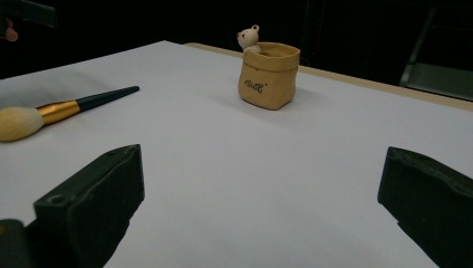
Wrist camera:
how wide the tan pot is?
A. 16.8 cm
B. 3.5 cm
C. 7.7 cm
C
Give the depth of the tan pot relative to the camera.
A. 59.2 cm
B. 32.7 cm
B
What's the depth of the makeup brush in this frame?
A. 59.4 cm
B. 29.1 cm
B
